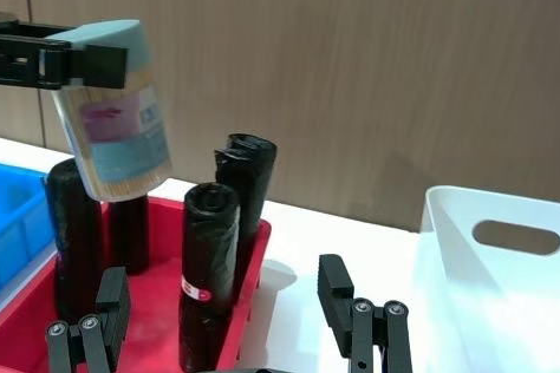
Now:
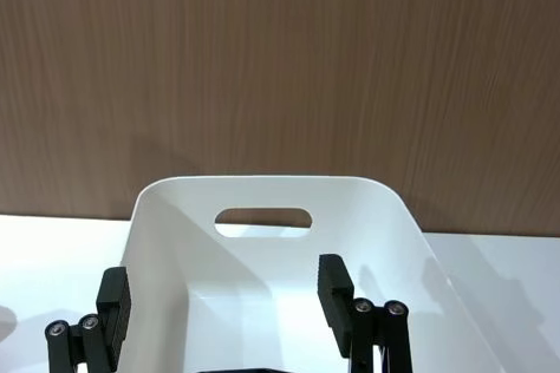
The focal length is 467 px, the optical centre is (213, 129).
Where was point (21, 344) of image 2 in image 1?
[303, 291]
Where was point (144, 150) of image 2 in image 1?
[396, 166]
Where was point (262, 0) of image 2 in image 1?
[536, 60]
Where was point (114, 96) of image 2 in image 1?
[384, 119]
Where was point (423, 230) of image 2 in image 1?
out of view
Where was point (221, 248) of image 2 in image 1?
[472, 252]
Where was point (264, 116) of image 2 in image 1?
[512, 154]
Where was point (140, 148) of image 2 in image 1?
[392, 164]
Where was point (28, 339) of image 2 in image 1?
[309, 290]
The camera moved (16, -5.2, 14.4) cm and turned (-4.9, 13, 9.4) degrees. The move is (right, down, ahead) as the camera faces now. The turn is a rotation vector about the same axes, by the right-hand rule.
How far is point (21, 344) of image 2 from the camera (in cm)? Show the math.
Same point in image 1: (303, 291)
Lens distortion: small
With the camera's turn undone = (303, 291) rotated by (4.9, -13, -9.4) degrees = (216, 237)
Parallax in x = 216 - 21 = 195 px
Pixels from centre = 216 - 213 = 3 px
Depth = (focal length × move right - pixels from centre × move ahead) / parallax = (467 × 16 - 3 × 14.4) / 195 = (7472 - 43.2) / 195 = 7428.8 / 195 = 38.1 cm
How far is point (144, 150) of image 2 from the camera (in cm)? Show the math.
Same point in image 1: (396, 166)
Lens distortion: small
With the camera's turn undone = (396, 166) rotated by (4.9, -13, -9.4) degrees = (282, 105)
Parallax in x = 282 - 144 = 138 px
Pixels from centre = 282 - 213 = 69 px
Depth = (focal length × move right - pixels from centre × move ahead) / parallax = (467 × 16 - 69 × 14.4) / 138 = (7472 - 993.6) / 138 = 6478.4 / 138 = 46.9 cm
